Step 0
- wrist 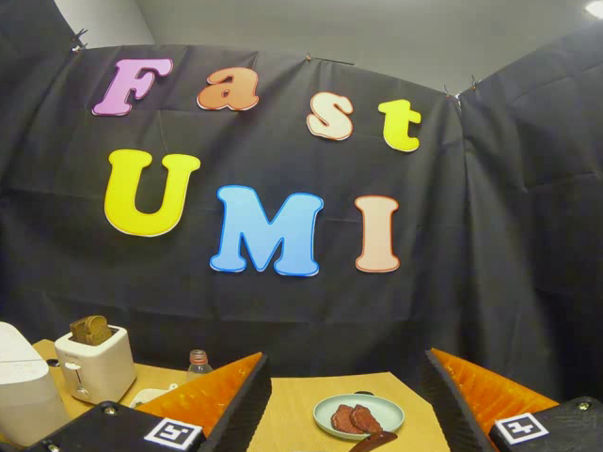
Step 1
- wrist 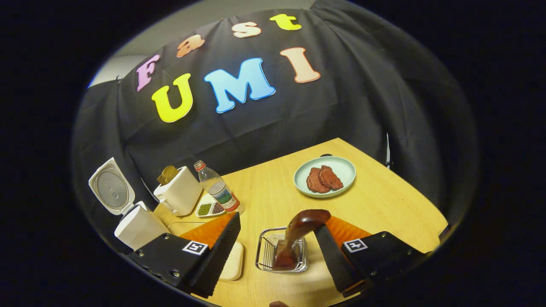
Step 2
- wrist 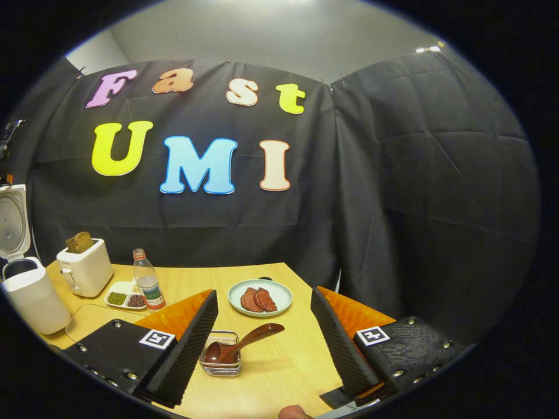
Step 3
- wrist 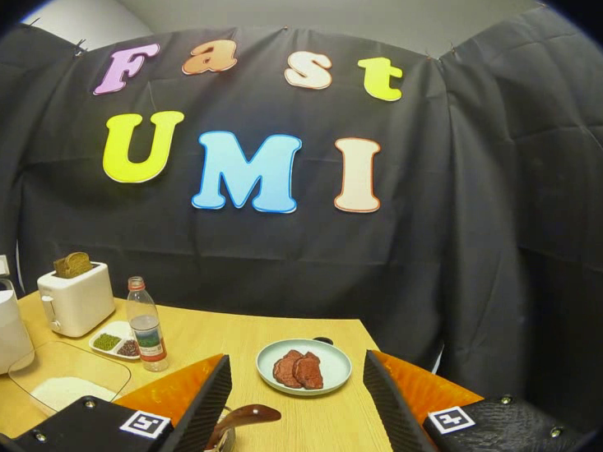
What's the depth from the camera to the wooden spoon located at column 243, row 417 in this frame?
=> In this image, the depth of the wooden spoon located at column 243, row 417 is roughly 16.9 cm.
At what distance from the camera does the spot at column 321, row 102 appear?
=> The estimated depth of the spot at column 321, row 102 from the camera is 81.7 cm.
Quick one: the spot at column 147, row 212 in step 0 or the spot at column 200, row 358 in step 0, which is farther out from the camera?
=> Depth comparison of the spot at column 200, row 358 in step 0 and the spot at column 147, row 212 in step 0: the farther is the spot at column 147, row 212 in step 0.
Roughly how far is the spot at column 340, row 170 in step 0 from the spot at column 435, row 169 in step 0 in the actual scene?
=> As the crow flies, the spot at column 340, row 170 in step 0 to the spot at column 435, row 169 in step 0 is 37.1 cm.
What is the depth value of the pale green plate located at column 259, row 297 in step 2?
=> The estimated depth of the pale green plate located at column 259, row 297 in step 2 from the camera is 48.2 cm.
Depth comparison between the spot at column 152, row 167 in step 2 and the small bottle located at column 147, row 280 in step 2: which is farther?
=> Comparing the spot at column 152, row 167 in step 2 with the small bottle located at column 147, row 280 in step 2, the object at greater depth is the spot at column 152, row 167 in step 2.
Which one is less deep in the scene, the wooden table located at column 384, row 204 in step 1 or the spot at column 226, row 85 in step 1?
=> Comparing the wooden table located at column 384, row 204 in step 1 and the spot at column 226, row 85 in step 1, the smaller distance from the camera belongs to the wooden table located at column 384, row 204 in step 1.
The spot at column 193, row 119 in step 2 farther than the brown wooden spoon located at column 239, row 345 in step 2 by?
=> The front-to-back separation from the brown wooden spoon located at column 239, row 345 in step 2 back to the spot at column 193, row 119 in step 2 is 48.9 cm.
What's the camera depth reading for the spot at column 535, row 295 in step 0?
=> The spot at column 535, row 295 in step 0 has a depth from the camera of 69.2 cm.
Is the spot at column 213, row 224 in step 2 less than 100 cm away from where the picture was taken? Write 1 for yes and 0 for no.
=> 1
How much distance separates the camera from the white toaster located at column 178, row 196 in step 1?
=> The white toaster located at column 178, row 196 in step 1 lies at roughly 42.5 cm from the camera.
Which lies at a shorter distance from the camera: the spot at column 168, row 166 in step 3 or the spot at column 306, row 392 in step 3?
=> The spot at column 168, row 166 in step 3 and the spot at column 306, row 392 in step 3 differ in depth, and the closer of them is the spot at column 306, row 392 in step 3.
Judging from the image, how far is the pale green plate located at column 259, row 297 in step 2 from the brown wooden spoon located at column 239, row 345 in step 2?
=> The real-world distance between the pale green plate located at column 259, row 297 in step 2 and the brown wooden spoon located at column 239, row 345 in step 2 is approximately 27.5 cm.
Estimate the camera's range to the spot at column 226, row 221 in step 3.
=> The image puts the spot at column 226, row 221 in step 3 at a depth of 79.4 cm.
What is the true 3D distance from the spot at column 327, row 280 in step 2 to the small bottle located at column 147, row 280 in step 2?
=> A string stretched from the spot at column 327, row 280 in step 2 to the small bottle located at column 147, row 280 in step 2 would measure 85.6 cm.
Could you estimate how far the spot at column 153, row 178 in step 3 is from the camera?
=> The image puts the spot at column 153, row 178 in step 3 at a depth of 77.7 cm.
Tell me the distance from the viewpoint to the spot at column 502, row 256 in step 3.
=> The spot at column 502, row 256 in step 3 has a depth from the camera of 59.1 cm.
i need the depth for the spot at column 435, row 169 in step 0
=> The camera depth at the spot at column 435, row 169 in step 0 is 103.2 cm.
